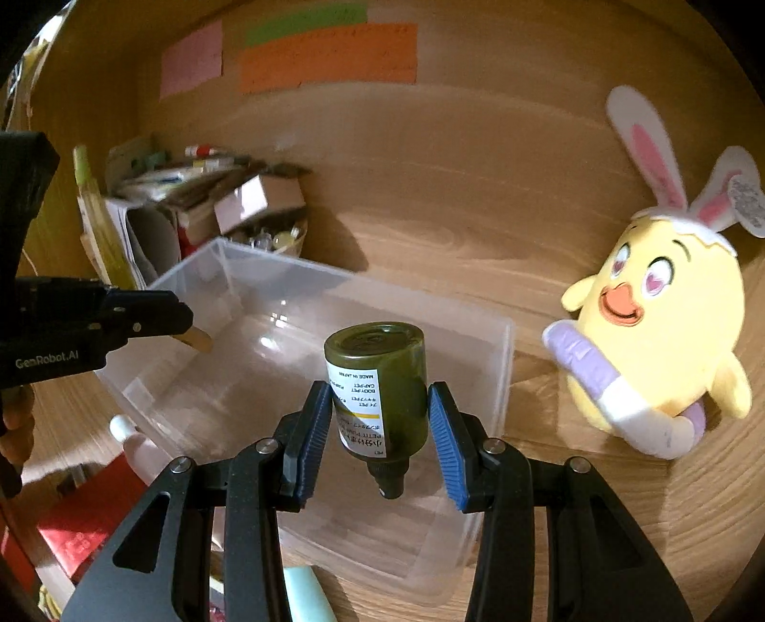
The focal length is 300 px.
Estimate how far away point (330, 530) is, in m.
0.141
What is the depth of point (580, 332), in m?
0.171
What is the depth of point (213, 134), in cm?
29.0
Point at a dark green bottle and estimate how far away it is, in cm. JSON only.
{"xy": [376, 363], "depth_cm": 9.6}
